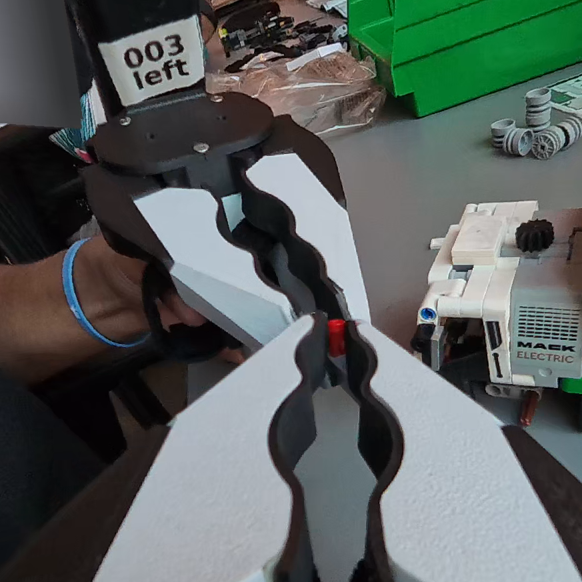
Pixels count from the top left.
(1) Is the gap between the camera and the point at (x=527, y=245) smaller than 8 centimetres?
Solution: no
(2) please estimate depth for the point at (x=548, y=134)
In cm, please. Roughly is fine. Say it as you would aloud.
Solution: thirty-eight centimetres
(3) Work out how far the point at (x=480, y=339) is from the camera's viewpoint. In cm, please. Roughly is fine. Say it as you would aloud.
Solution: twenty-one centimetres
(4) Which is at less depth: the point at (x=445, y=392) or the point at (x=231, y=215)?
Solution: the point at (x=445, y=392)
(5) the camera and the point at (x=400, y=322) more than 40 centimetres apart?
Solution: no
